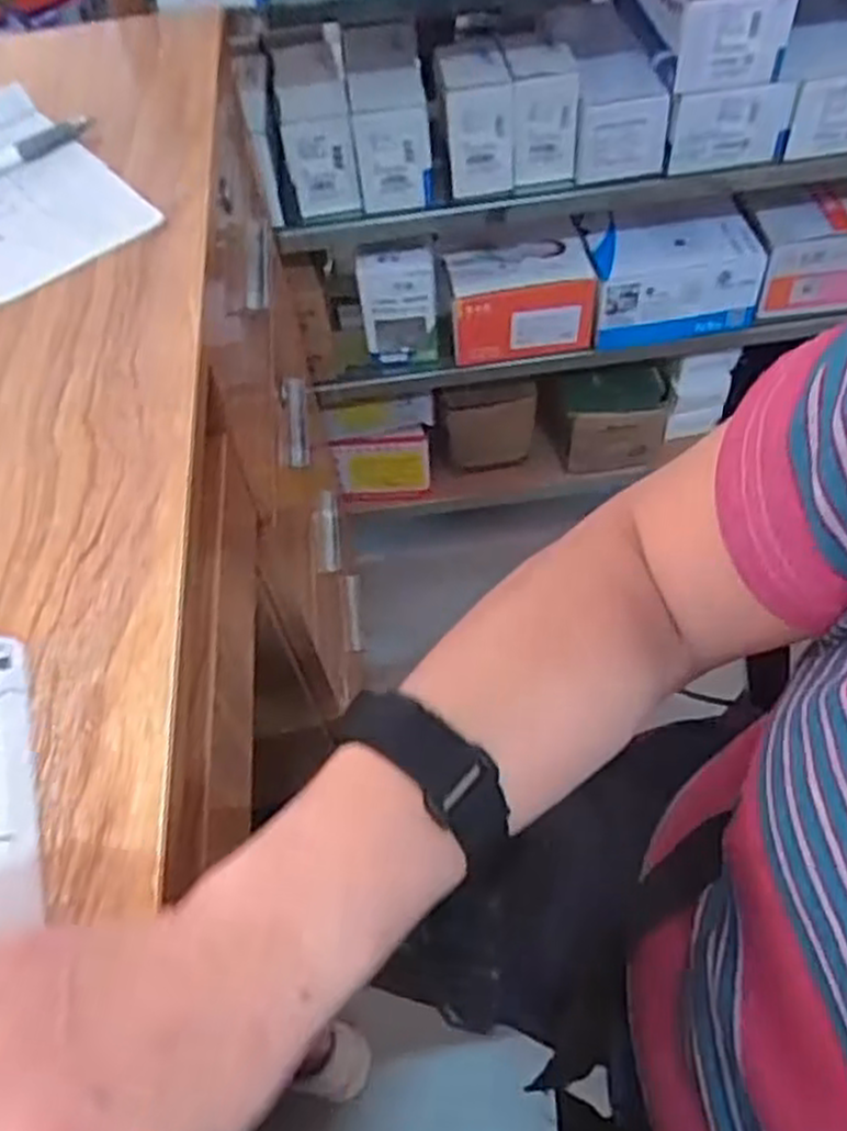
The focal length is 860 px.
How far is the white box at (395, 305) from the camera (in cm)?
103.1
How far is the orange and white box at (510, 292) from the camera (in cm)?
105.3
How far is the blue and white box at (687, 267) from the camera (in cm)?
105.7
